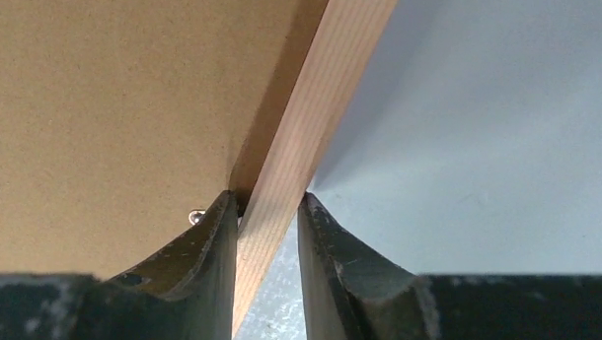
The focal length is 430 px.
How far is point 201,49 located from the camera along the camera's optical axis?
0.127 m

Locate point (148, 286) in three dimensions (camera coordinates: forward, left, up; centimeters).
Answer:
(6.7, 2.5, -1.9)

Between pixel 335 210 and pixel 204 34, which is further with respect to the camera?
pixel 335 210

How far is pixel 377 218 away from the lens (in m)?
0.165

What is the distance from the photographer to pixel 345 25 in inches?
4.71

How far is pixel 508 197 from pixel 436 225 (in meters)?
0.026

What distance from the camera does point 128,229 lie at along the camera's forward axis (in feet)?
0.566

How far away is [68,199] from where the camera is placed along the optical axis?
16.8 cm

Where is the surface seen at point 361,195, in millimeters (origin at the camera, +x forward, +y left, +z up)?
(160, -22, -9)

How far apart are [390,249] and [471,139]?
0.054m

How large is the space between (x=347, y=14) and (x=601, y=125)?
87 mm

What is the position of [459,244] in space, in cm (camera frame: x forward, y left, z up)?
(16.8, -6.0, -2.8)

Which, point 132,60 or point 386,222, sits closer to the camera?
point 132,60

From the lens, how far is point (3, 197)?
0.572 feet

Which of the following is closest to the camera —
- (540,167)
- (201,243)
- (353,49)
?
(201,243)

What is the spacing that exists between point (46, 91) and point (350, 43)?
0.353ft

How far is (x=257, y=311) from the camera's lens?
197 mm

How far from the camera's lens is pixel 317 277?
0.308ft

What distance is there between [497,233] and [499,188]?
0.066 feet

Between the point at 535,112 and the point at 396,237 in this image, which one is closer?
the point at 535,112

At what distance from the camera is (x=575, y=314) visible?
0.111ft

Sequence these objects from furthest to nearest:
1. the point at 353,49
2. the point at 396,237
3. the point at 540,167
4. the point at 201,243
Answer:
the point at 396,237
the point at 540,167
the point at 353,49
the point at 201,243

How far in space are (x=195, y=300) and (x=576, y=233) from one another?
14.8cm
